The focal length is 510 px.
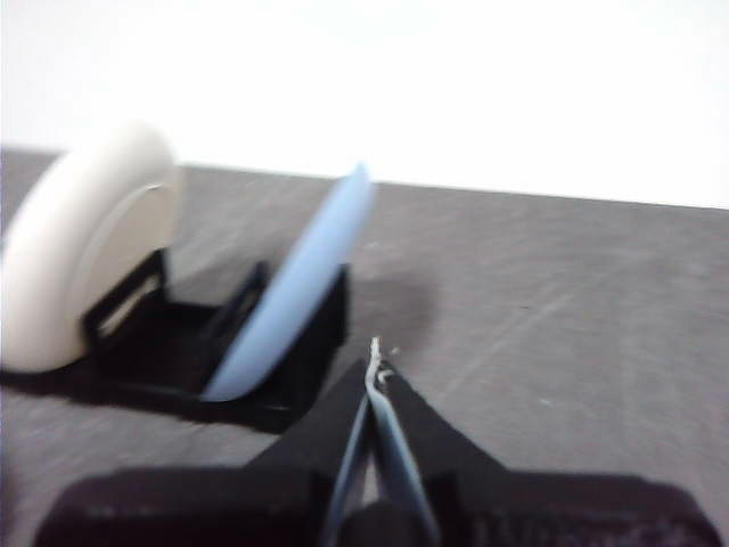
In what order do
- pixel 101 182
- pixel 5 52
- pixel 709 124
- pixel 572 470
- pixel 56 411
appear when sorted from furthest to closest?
pixel 5 52
pixel 709 124
pixel 56 411
pixel 572 470
pixel 101 182

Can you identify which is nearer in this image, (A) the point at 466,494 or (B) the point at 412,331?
(A) the point at 466,494

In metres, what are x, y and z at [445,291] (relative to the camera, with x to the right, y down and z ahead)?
(0.075, 0.020, 0.531)

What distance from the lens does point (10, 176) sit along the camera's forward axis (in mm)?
757

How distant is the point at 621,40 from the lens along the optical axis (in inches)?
24.96

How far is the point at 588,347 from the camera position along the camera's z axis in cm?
45.8

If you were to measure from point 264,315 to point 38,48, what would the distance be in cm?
72.0

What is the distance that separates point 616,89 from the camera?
2.165ft

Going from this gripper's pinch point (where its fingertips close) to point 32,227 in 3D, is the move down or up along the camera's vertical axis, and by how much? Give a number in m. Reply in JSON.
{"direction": "up", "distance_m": 0.051}

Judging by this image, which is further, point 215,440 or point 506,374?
point 506,374

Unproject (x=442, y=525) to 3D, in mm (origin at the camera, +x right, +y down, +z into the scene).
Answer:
(9, 32, 65)

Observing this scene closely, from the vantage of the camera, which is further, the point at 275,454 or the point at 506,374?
the point at 506,374

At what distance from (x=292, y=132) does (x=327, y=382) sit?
452 mm

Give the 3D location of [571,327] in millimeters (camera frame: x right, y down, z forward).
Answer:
(185, 52, 483)

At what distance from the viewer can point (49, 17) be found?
71.3 centimetres

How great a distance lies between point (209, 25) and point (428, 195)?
0.374 m

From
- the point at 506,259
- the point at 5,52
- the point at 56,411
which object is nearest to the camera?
the point at 56,411

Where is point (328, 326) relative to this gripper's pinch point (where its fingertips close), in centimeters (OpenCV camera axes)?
(-3.3, 1.5, 24.9)

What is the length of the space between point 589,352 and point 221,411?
31.1 centimetres

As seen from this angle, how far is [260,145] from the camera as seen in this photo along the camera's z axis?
76.8 cm

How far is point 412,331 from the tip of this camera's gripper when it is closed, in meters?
0.344

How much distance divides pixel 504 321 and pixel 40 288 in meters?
0.371

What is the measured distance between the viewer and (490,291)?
0.532 m

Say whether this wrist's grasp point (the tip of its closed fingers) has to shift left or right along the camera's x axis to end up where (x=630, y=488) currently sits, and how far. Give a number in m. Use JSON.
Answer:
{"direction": "right", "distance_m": 0.028}

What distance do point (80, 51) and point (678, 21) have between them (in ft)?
2.596

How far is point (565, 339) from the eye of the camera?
46.7cm

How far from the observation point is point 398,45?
2.208ft
